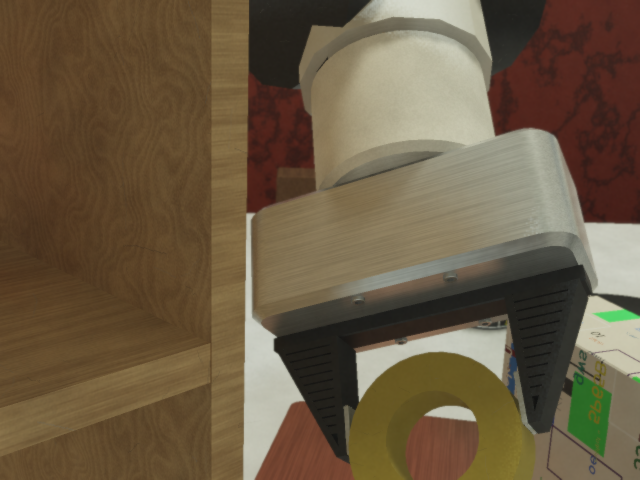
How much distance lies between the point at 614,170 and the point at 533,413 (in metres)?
3.986

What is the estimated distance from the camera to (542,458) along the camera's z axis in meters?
0.429

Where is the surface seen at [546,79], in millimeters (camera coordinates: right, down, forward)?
(1008, -715, 3693)

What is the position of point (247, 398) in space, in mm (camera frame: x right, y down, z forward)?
(-56, 123, 643)

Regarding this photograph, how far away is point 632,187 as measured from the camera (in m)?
4.069

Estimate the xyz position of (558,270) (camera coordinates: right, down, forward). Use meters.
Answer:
(0.081, 0.010, 0.281)

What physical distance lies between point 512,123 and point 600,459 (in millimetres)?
3427

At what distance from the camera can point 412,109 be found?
0.304 meters

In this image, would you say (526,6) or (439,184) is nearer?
(439,184)

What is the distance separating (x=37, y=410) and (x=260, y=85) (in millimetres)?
3034

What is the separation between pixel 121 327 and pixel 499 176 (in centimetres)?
13.4

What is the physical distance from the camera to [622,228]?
1.213m

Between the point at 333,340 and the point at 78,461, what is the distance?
0.335 ft

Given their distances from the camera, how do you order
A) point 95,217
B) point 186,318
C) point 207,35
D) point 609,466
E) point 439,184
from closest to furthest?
point 207,35 → point 186,318 → point 95,217 → point 439,184 → point 609,466

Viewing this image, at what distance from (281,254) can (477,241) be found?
2.92 inches

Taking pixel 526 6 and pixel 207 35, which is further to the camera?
pixel 526 6

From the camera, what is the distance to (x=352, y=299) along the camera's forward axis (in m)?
0.291

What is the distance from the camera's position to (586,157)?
12.802 feet

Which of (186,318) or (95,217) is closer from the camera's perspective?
(186,318)

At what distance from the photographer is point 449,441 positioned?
58.6 centimetres

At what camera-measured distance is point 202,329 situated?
23.0 cm

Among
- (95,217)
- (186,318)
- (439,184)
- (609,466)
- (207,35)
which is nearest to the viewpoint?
(207,35)

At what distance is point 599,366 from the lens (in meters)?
0.383
